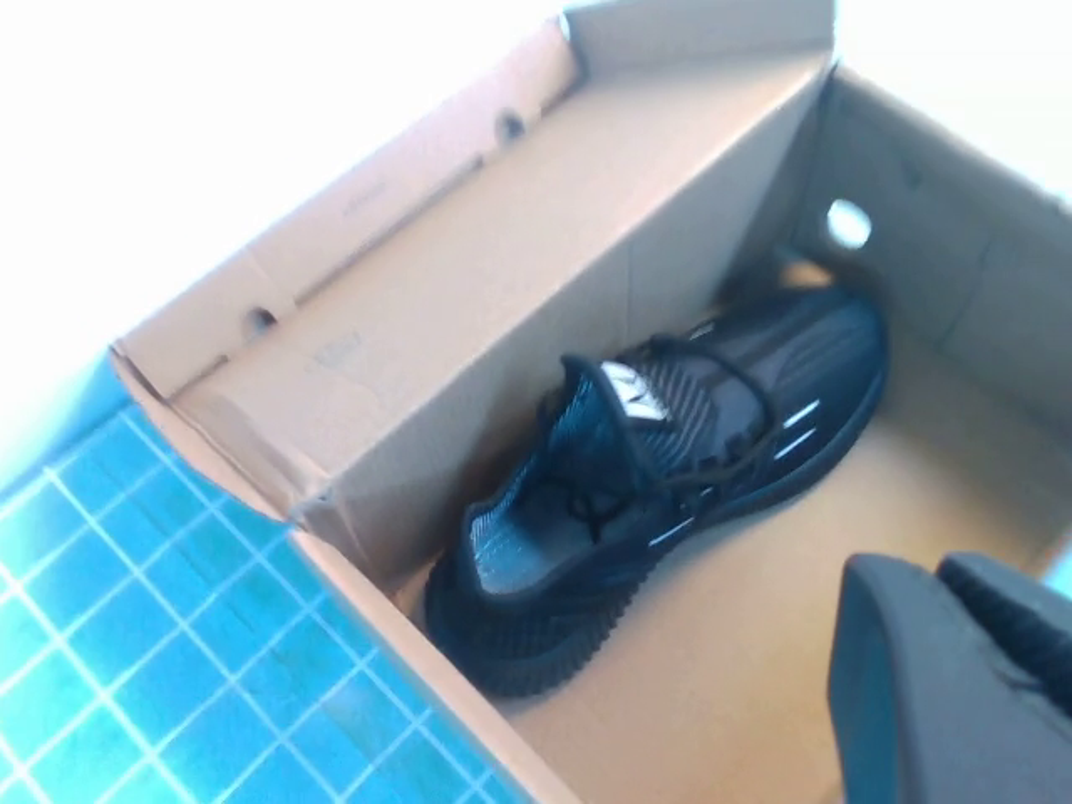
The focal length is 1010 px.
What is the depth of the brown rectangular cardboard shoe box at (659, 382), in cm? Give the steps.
Physical size ≈ 32.3 cm
Endpoints: (396, 651), (920, 117)
Apparent size = √((920 - 396)² + (651 - 117)²) = 748 px
Depth = focal length × physical size / apparent size = 1010 × 32.3 / 748 = 43.6 cm
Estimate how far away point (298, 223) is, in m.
0.52
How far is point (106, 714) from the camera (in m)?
0.50
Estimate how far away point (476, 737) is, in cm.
34.6
